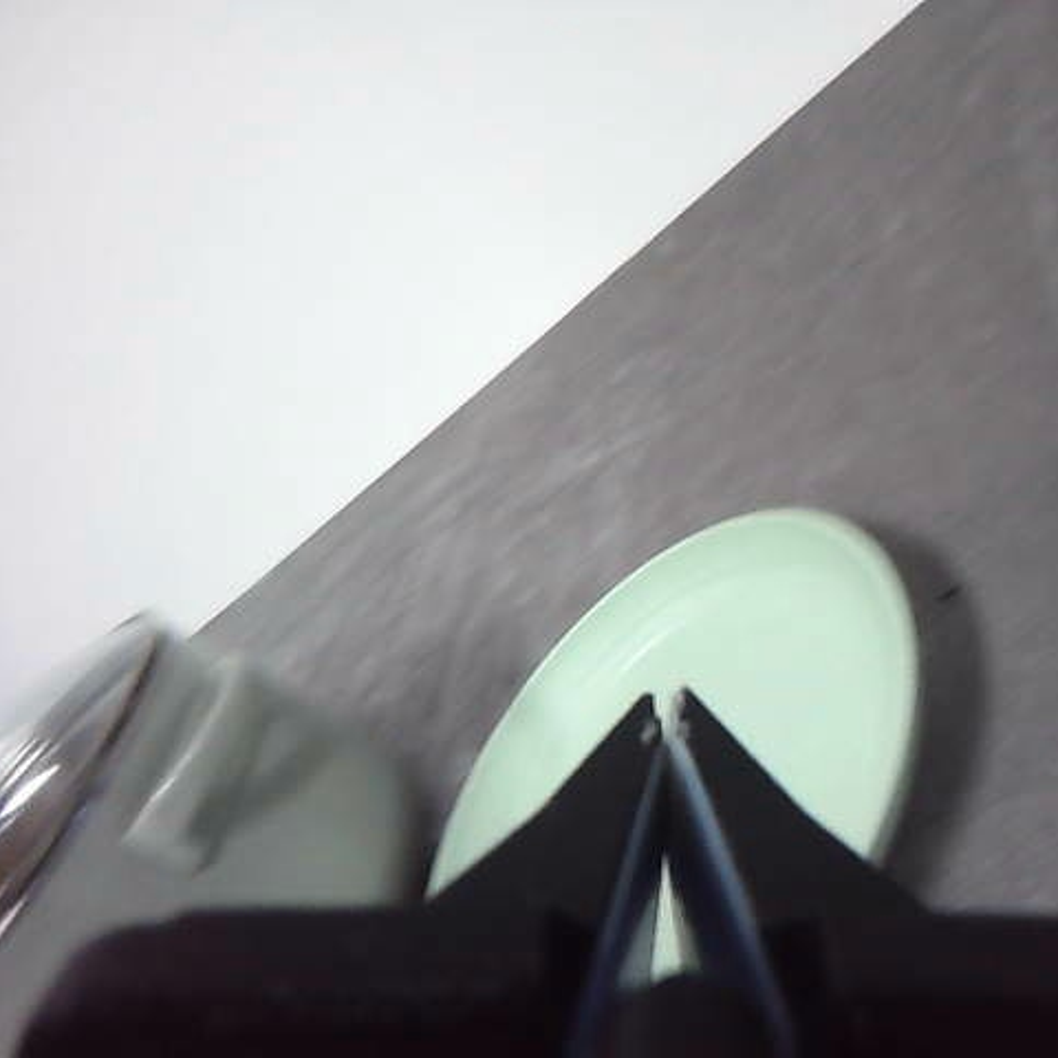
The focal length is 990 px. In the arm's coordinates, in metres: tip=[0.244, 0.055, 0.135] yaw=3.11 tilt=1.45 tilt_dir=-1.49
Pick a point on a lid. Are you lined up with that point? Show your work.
Lid: at (20, 783)
Where the gripper would land if it went straight down: below the picture
Offset right in the picture: about -0.385 m
Offset up in the picture: about 0.232 m
Picture right, in the arm's axes = (cos(yaw), sin(yaw)) = (cos(3.11), sin(3.11)) = (-1.000, 0.032)
Picture up, in the arm's axes = (-sin(yaw), cos(yaw)) = (-0.032, -1.000)
Move = offset right * picture right + offset up * picture up = -0.385 * (-1.000, 0.032) + 0.232 * (-0.032, -1.000) = (0.378, -0.244) m
Target = tip + move = (0.244, 0.055) + (0.378, -0.244) = (0.622, -0.189) m
Length of the move = sqrt(0.378^2 + (-0.244)^2) = 0.450 m
Lined up (within 0.02 m)? 0.450 >= 0.02, so no
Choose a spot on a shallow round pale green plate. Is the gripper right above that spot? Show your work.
Shallow round pale green plate: at (774, 611)
Where the gripper would land if it went straight down: below the picture
Offset right in the picture: about -0.043 m
Offset up in the picture: about 0.179 m
Picture right, in the arm's axes = (cos(yaw), sin(yaw)) = (cos(3.11), sin(3.11)) = (-1.000, 0.032)
Picture up, in the arm's axes = (-sin(yaw), cos(yaw)) = (-0.032, -1.000)
Move = offset right * picture right + offset up * picture up = -0.043 * (-1.000, 0.032) + 0.179 * (-0.032, -1.000) = (0.037, -0.180) m
Target = tip + move = (0.244, 0.055) + (0.037, -0.180) = (0.281, -0.125) m
Length of the move = sqrt(0.037^2 + (-0.180)^2) = 0.184 m
Lined up (within 0.02 m)? 0.184 >= 0.02, so no
